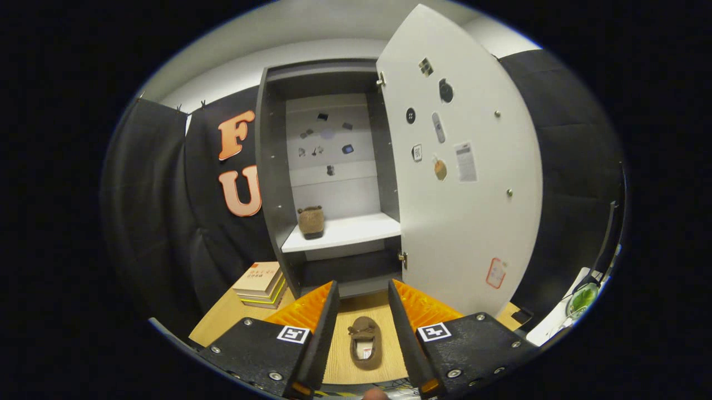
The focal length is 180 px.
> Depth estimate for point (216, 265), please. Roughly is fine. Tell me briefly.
Somewhere near 0.78 m.
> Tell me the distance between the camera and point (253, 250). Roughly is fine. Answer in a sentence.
The camera is 0.83 m from point (253, 250).
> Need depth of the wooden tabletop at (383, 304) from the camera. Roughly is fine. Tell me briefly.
0.53 m, roughly.
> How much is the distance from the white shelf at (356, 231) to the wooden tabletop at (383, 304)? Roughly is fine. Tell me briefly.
Looks like 0.31 m.
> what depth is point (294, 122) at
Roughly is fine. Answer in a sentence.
I'd estimate 0.63 m.
